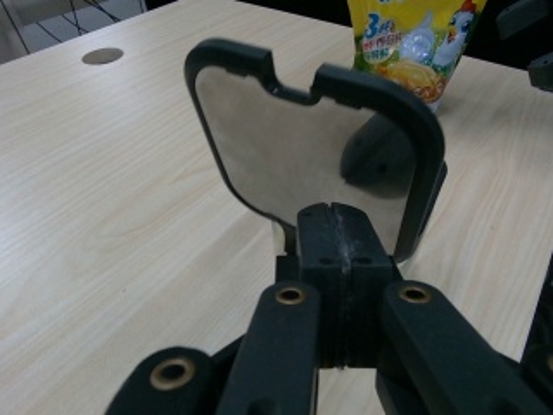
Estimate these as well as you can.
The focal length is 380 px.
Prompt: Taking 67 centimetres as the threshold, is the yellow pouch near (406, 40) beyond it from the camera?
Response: No.

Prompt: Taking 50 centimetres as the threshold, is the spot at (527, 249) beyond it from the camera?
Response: No.

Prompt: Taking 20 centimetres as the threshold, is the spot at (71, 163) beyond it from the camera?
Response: Yes.

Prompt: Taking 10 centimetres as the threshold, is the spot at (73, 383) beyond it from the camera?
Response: Yes.

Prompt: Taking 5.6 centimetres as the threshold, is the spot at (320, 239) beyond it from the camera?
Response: Yes.

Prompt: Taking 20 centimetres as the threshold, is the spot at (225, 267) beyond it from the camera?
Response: Yes.

